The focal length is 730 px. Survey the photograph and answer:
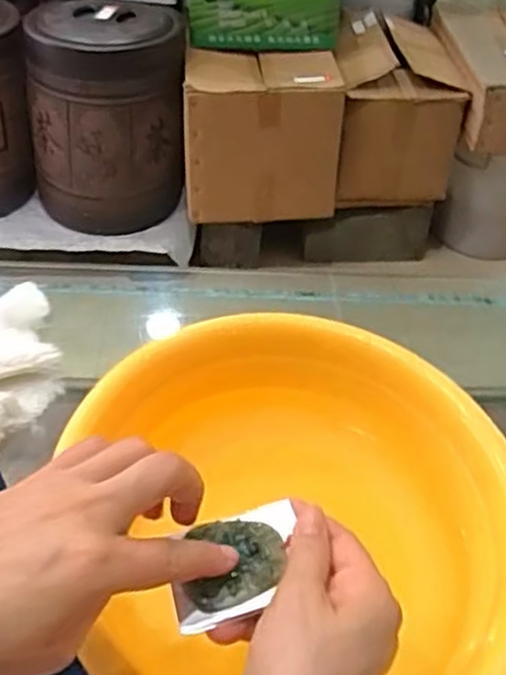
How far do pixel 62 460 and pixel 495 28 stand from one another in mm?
2008

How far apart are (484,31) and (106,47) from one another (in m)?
1.088

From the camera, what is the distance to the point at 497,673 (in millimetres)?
401

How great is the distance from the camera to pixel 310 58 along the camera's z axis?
1.774 m

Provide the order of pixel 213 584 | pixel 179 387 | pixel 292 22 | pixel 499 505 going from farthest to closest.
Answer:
pixel 292 22
pixel 179 387
pixel 499 505
pixel 213 584

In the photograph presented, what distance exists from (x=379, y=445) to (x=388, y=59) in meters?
1.524

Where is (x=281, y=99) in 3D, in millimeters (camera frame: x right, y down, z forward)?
(68, -565, 1646)

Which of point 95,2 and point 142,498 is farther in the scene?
point 95,2

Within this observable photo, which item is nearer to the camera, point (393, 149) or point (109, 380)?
point (109, 380)

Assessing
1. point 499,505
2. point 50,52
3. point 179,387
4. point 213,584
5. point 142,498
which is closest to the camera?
point 142,498

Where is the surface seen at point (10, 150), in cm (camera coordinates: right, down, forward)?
(-63.1, -49.0, 183.5)

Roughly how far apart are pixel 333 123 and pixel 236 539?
1440mm

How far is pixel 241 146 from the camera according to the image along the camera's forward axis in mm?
1726

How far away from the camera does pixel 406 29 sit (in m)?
1.982

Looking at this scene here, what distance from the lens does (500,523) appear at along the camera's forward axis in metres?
0.465

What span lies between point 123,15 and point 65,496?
63.64 inches

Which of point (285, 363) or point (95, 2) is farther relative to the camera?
point (95, 2)

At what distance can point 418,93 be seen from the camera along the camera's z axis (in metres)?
1.754

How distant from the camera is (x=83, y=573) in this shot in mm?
325

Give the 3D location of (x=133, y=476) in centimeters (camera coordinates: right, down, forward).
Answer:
(-5.6, 6.1, 35.8)

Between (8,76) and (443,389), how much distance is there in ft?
4.956

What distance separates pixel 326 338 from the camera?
1.841 feet

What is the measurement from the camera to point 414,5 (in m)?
2.100
